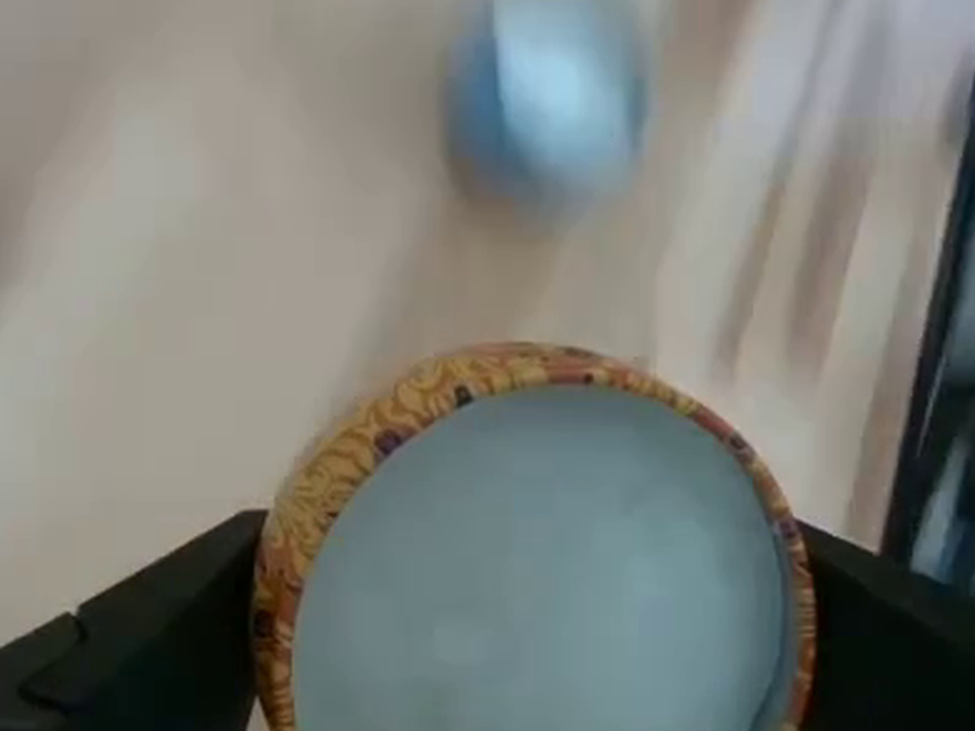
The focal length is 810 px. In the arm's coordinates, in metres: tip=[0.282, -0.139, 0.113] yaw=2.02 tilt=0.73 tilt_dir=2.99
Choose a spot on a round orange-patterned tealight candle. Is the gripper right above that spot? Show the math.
Round orange-patterned tealight candle: at (537, 612)
Going straight down, the gripper lands at: (513, 555)
Offset right in the image ~ -0.008 m, after correcting for the viewing angle (in raw pixels, the point is right of the landing spot)
Offset up in the image ~ -0.008 m
Image right, in the arm's axes = (cos(yaw), sin(yaw)) = (cos(2.02), sin(2.02)) = (-0.434, 0.901)
Image up, in the arm's axes = (-sin(yaw), cos(yaw)) = (-0.901, -0.434)
Move = offset right * image right + offset up * image up = -0.008 * (-0.434, 0.901) + (-0.008) * (-0.901, -0.434) = (0.011, -0.004) m
New position = tip + move = (0.282, -0.139) + (0.011, -0.004) = (0.293, -0.143) m
Length of the move = sqrt(0.011**2 + (-0.004)**2) = 0.012 m
Lined up (within 0.02 m)? 0.012 < 0.02, so yes
